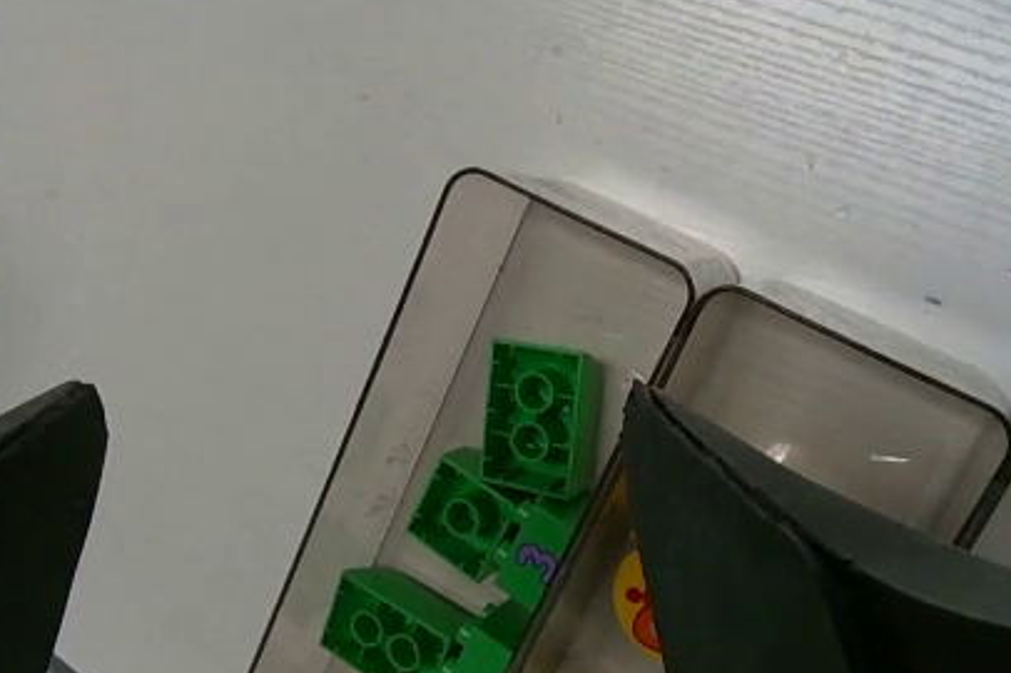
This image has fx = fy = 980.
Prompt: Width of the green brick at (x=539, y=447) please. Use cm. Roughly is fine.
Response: The real width of the green brick at (x=539, y=447) is roughly 4 cm.

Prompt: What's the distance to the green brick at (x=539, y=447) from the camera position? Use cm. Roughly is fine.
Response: From the lens, the green brick at (x=539, y=447) is about 32 cm away.

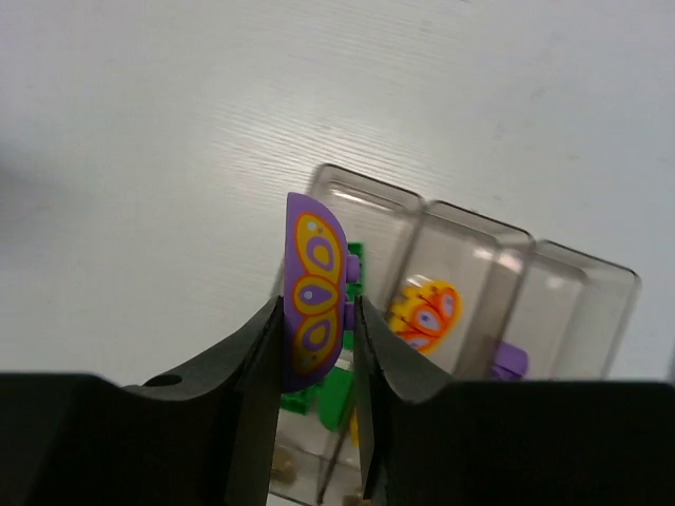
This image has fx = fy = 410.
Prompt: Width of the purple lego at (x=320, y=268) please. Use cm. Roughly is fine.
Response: The real width of the purple lego at (x=320, y=268) is roughly 2 cm.

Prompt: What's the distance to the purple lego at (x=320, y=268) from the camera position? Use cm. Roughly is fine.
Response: From the lens, the purple lego at (x=320, y=268) is about 13 cm away.

